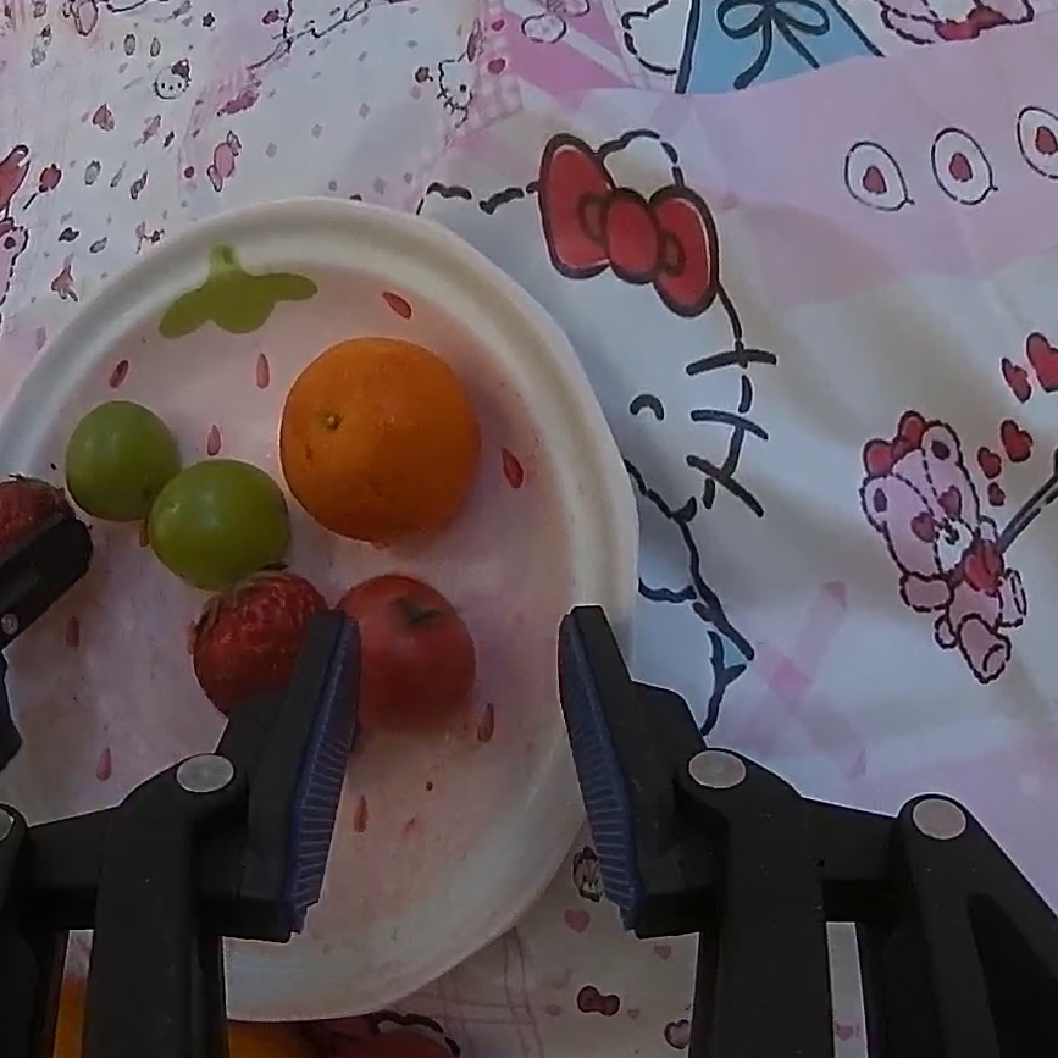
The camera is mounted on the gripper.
If the orange at (380, 437) were picked up and set down at the plate at (558, 387), it would have traveled across the image to the right.
In image terms, the vertical direction the orange at (380, 437) must move to reach the red apple is down.
Looking at the image, the red apple is positioned relative to the plate at (558, 387) in this vertical direction: down.
